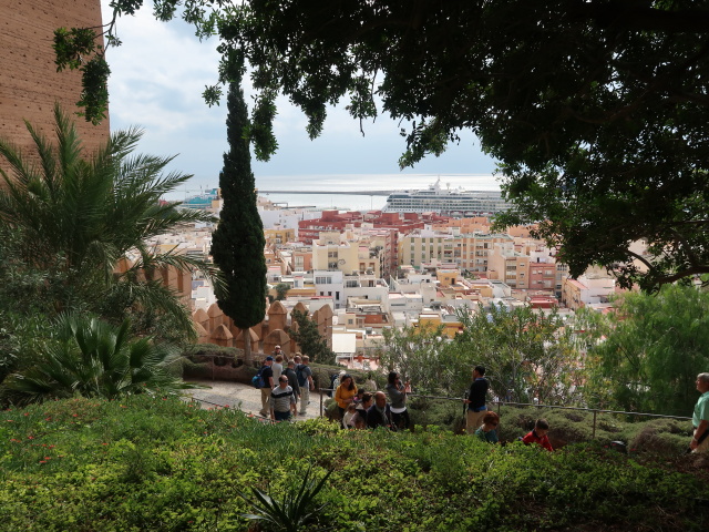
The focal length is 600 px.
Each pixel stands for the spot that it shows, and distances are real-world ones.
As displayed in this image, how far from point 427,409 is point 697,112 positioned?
5111 millimetres

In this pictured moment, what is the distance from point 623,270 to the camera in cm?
584

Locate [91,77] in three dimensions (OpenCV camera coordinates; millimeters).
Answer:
(-2079, -1493, 4750)

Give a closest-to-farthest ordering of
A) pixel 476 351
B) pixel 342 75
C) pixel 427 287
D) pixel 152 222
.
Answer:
pixel 342 75
pixel 152 222
pixel 476 351
pixel 427 287

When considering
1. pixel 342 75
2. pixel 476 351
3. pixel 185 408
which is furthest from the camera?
pixel 476 351

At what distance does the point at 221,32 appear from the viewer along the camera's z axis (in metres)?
4.80

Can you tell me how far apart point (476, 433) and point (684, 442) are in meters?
2.41

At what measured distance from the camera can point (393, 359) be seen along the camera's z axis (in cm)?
1464

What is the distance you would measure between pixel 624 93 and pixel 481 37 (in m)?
1.66

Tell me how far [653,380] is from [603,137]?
9.55 metres

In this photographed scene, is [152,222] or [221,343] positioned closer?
[152,222]

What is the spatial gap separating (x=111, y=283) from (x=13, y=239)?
53.5 inches

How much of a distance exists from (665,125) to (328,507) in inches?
175

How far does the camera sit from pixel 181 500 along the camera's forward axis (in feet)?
11.1

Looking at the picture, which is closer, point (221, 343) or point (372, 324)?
point (221, 343)

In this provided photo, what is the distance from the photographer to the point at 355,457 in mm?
4004

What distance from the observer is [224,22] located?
4871 millimetres

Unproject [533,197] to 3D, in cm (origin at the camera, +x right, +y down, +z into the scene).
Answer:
(212, -81, 713)

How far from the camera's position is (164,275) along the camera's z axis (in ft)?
38.3

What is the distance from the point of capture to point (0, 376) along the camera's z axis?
701 cm

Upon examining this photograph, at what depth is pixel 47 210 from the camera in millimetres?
8523

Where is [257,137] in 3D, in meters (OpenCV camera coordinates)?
(-0.78, -1.03, 4.85)

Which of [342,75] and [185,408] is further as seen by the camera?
[185,408]
